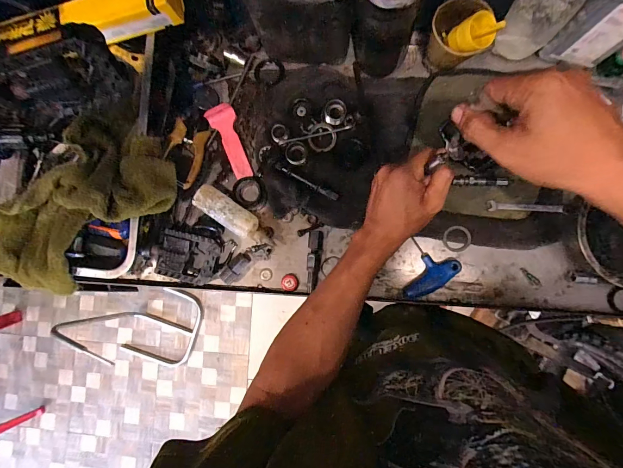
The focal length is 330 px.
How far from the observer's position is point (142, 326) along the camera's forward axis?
1.474 metres

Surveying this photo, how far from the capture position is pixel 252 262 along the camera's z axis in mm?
524

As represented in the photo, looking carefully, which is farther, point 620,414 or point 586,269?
point 620,414

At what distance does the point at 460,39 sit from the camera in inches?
16.55

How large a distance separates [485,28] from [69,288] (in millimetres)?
659

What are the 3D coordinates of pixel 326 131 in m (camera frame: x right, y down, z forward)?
(0.024, -0.163, 0.523)

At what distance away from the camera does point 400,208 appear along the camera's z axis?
0.367 m

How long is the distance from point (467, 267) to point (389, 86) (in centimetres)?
29.8

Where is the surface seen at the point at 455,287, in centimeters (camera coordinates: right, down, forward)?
(21.3, 7.8, 48.5)

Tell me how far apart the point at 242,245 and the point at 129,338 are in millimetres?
1271

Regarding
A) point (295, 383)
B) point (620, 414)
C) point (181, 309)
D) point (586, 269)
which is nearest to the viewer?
point (295, 383)

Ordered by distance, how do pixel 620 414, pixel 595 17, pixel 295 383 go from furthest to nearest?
pixel 620 414, pixel 595 17, pixel 295 383

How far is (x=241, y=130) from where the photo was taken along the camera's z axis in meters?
0.535

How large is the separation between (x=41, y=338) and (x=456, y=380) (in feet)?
6.087

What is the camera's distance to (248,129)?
1.758 feet

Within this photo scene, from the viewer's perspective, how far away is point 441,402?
0.890 feet

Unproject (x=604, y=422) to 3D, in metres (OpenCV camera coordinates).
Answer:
(0.892, 0.572, 1.002)

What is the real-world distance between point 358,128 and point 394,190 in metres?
0.191

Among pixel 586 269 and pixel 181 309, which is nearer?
pixel 586 269

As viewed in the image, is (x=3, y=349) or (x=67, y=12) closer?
(x=67, y=12)

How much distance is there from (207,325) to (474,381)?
4.363 feet

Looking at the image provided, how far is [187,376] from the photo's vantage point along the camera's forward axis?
4.665 ft

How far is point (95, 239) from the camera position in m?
0.457
